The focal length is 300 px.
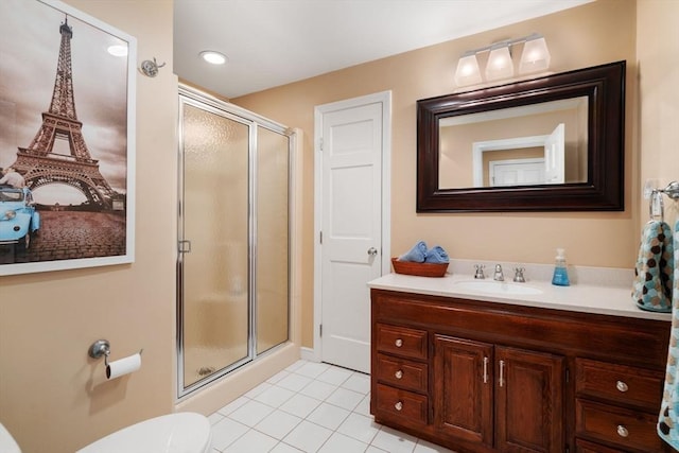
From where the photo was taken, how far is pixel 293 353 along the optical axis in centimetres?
259

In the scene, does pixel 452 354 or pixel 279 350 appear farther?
pixel 279 350

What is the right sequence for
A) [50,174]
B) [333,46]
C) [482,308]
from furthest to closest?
[333,46], [482,308], [50,174]

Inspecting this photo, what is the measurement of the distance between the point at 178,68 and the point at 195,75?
16 cm

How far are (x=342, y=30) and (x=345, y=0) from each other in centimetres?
27

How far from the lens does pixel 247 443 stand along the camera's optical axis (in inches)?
63.7

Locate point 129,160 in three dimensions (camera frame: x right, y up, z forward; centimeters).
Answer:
(-96, 30, 137)

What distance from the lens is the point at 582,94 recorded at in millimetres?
1706

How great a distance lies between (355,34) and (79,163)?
1765mm

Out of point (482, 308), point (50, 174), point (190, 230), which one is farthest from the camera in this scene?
point (190, 230)

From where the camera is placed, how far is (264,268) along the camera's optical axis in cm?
239

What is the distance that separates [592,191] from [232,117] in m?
2.28

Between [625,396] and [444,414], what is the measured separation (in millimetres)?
769

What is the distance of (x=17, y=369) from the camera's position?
1.07 metres

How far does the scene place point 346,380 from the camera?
2307mm

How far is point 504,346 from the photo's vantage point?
4.74 ft

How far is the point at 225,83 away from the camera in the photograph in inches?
107

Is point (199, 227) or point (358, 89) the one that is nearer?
point (199, 227)

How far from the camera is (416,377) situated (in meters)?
1.64

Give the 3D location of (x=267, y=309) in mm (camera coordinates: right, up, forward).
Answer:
(-583, -673, 2424)

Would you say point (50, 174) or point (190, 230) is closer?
point (50, 174)

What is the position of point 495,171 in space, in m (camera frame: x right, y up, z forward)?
(1.02, 0.36, 1.94)

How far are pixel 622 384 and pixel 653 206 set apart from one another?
77cm
